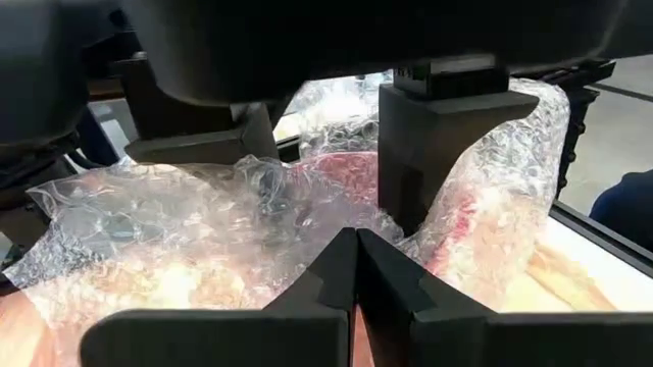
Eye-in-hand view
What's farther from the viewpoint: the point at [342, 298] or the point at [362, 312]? Farther: the point at [362, 312]
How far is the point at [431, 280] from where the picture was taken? About 7.0 centimeters from the camera.
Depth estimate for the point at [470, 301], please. Somewhere near 6.1 centimeters.
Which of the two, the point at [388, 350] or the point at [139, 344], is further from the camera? Farther: the point at [388, 350]
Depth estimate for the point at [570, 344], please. 3.5 centimeters, roughly.
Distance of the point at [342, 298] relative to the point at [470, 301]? That's roughly 2.4 centimeters.
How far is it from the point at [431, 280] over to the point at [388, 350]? About 1.8 centimeters.
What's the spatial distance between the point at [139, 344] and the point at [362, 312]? 7.0 centimeters or so.
